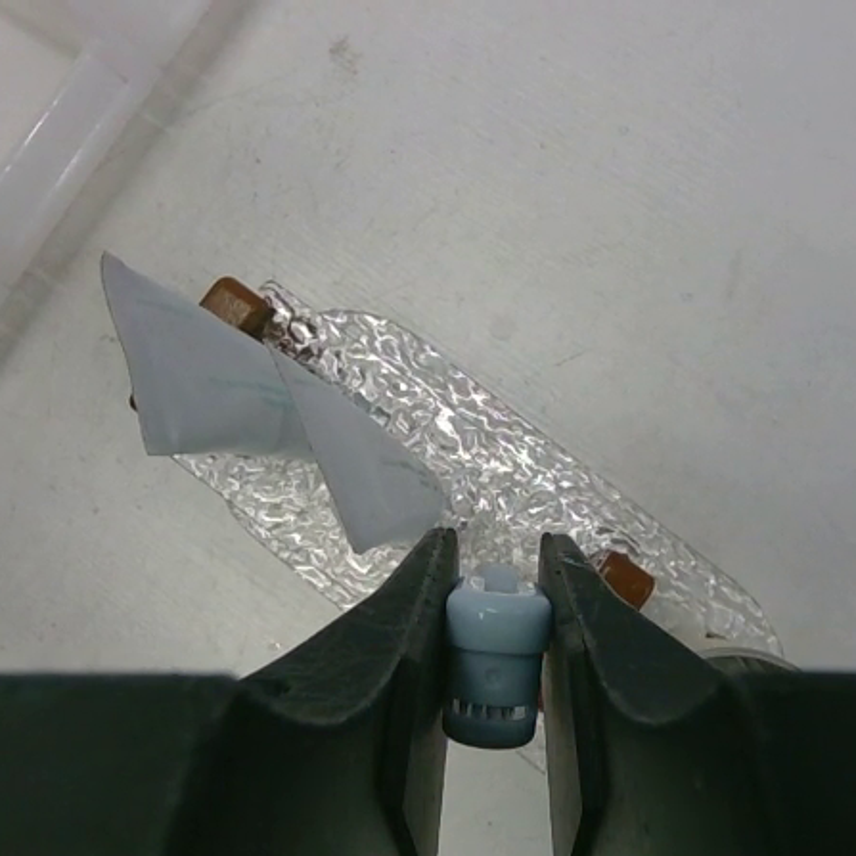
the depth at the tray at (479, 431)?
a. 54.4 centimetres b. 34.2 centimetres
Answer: b
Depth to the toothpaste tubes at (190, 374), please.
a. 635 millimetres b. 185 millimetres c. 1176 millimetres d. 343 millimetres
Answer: b
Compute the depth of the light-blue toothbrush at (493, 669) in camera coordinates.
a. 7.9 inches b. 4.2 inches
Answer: b
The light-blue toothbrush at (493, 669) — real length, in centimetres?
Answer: 2.5 centimetres.
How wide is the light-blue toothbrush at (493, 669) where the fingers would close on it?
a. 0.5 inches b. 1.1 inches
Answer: a
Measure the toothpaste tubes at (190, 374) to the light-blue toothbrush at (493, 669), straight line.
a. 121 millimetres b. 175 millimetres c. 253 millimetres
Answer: a
